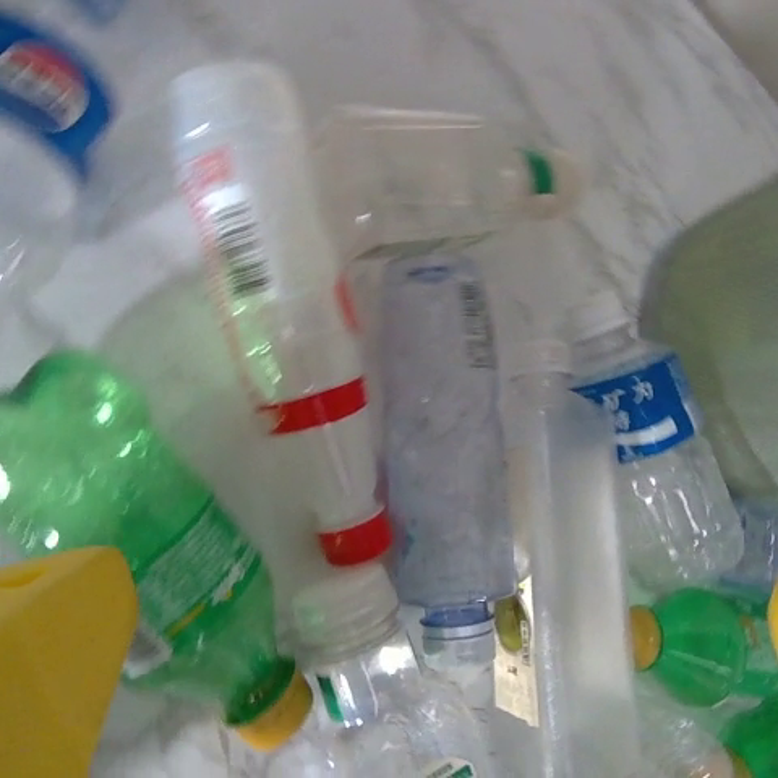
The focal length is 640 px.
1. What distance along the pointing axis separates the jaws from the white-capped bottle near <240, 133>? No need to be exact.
0.18m
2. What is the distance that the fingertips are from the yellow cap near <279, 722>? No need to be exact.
0.18m
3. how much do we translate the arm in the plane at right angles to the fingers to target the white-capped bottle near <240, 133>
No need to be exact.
Left by 0.08m, up by 0.04m
